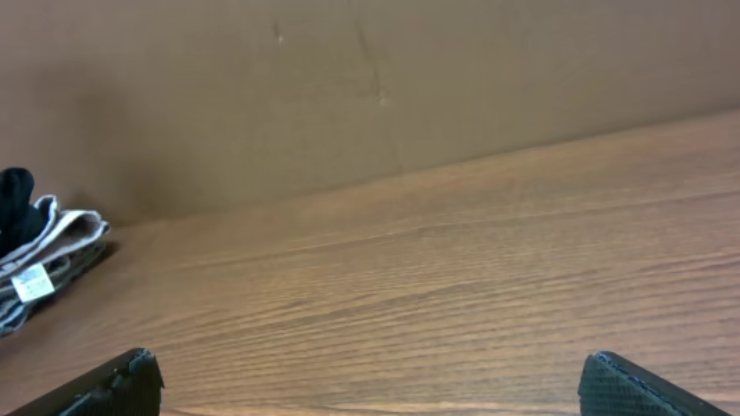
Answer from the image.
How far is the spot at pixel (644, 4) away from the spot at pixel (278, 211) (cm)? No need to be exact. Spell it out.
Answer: Fifty-one centimetres.
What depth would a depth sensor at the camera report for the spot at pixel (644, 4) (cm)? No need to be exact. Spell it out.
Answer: Forty-eight centimetres.
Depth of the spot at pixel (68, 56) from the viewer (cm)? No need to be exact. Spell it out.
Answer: Sixty-one centimetres.
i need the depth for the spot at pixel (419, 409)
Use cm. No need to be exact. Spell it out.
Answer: Thirty centimetres.
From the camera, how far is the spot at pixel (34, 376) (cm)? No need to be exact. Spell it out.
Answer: Forty-seven centimetres.
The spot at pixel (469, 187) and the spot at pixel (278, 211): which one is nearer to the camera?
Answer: The spot at pixel (469, 187).
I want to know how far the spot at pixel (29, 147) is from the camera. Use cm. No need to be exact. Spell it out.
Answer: Seventy-two centimetres.
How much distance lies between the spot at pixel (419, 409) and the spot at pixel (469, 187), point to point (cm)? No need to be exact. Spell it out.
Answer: Thirty centimetres.
